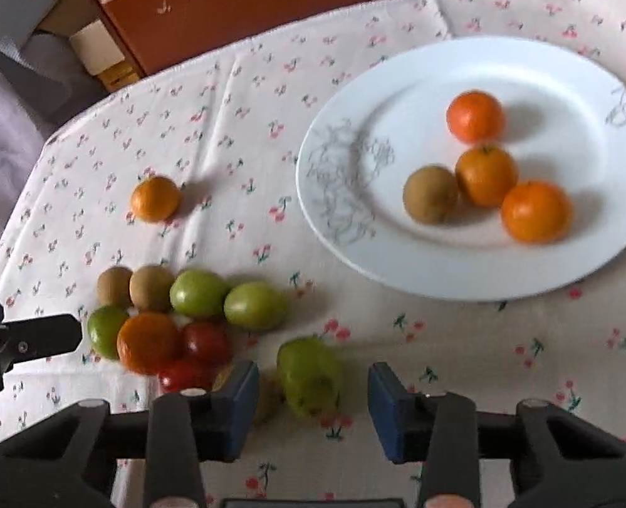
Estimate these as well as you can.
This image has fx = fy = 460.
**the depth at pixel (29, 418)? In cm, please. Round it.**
25

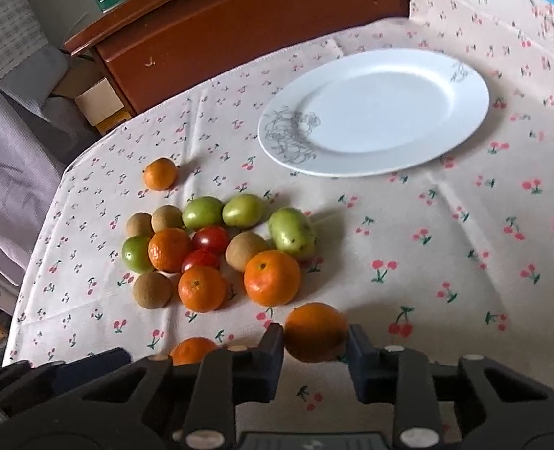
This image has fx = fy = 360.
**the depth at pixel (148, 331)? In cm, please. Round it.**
24

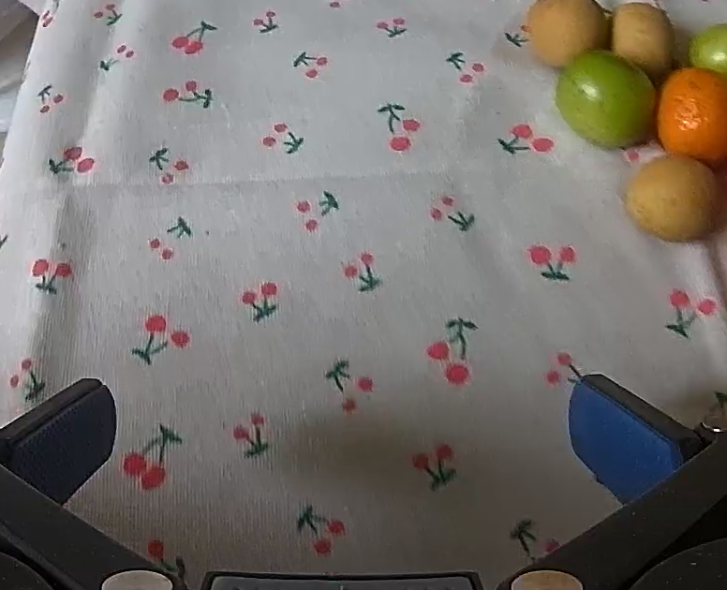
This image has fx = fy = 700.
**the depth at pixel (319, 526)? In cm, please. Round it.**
17

